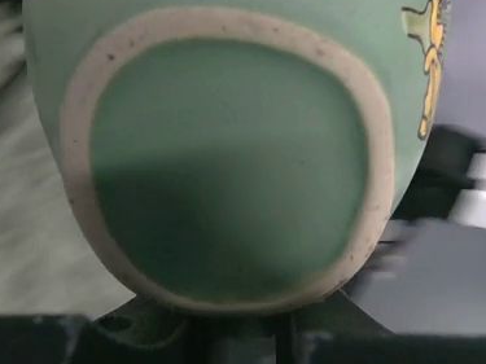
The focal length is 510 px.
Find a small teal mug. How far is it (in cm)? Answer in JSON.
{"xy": [236, 16], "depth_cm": 6.2}
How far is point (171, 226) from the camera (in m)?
0.074
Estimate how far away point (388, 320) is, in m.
0.600
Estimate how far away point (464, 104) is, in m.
0.766
